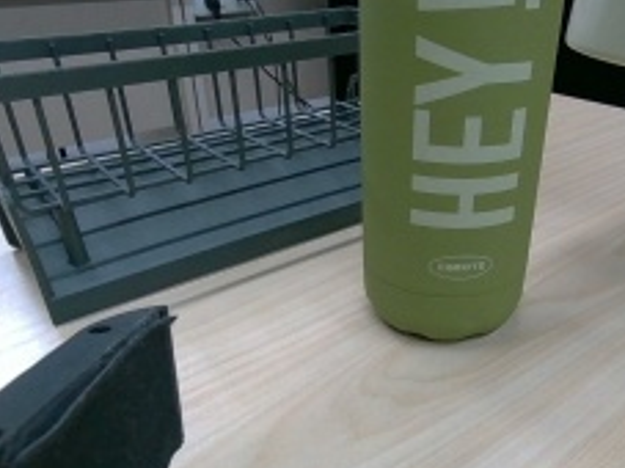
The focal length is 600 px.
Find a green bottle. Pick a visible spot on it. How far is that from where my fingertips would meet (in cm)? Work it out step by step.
Where the fingertips would meet: pixel (452, 323), depth: about 11.4 cm
Green bottle: pixel (461, 12), depth: about 18.1 cm
Ahead = object depth - fingertip depth = 18.1 - 11.4 = 6.7 cm
Right of the fingertips: about 0.8 cm
Down from the fingertips: about -9.0 cm
Straight-line distance = sqrt(ahead^2 + right^2 + down^2) = sqrt(6.7^2 + 0.8^2 + (-9.0)^2) = 11.2 cm
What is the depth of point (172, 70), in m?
0.250
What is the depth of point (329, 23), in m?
0.387
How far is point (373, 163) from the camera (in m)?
0.221
